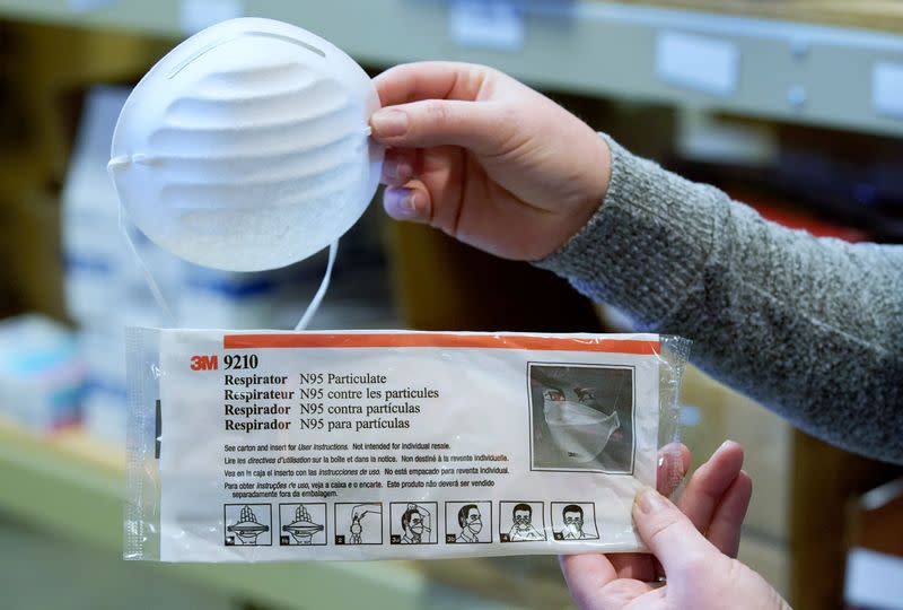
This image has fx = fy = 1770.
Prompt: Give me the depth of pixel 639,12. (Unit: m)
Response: 1.003

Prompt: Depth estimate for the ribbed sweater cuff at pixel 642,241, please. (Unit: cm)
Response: 78.1

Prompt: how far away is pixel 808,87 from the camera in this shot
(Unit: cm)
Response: 94.9

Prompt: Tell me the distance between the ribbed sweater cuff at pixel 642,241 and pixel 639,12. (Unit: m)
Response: 0.261

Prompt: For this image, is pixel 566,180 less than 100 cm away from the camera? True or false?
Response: True.

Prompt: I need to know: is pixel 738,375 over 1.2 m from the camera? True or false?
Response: False.

